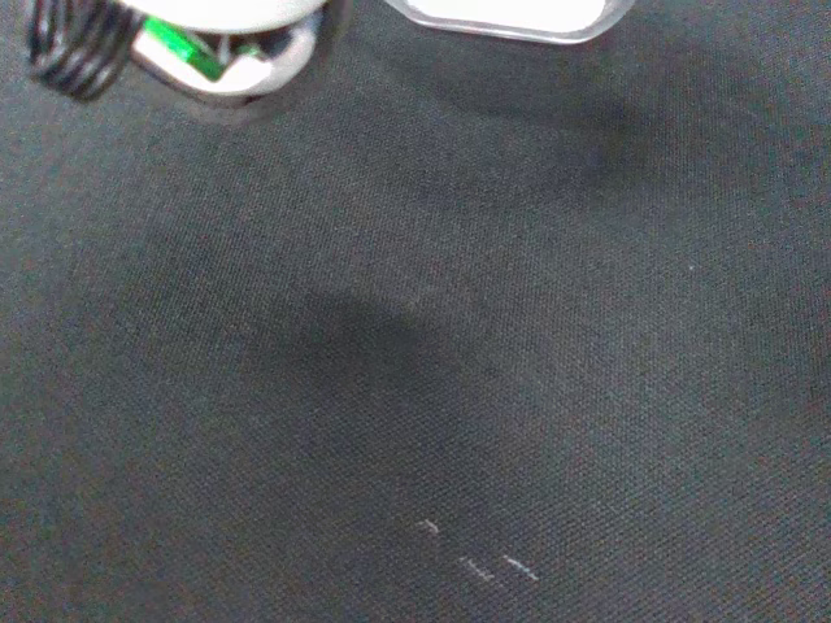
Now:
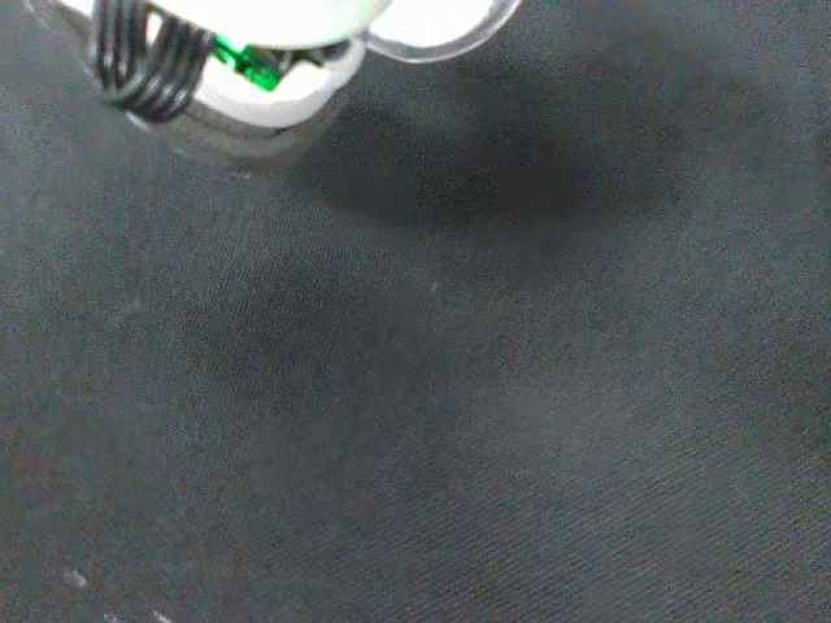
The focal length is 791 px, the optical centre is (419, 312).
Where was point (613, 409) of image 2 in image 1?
out of view
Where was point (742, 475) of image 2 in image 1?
out of view
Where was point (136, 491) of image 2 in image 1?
[460, 451]
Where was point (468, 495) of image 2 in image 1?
[756, 453]
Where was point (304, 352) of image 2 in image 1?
[583, 326]
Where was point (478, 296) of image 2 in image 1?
[734, 272]
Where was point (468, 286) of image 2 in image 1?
[723, 262]
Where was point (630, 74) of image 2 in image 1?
out of view
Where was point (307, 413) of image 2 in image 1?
[596, 381]
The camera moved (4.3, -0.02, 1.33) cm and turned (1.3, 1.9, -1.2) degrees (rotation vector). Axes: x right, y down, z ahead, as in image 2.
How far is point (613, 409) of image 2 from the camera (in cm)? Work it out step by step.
In image 1: out of view, so can't triangulate
Depth by eye ≈ 12.8 cm
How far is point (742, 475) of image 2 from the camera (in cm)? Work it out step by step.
In image 1: out of view, so can't triangulate
Depth by eye ≈ 12.4 cm
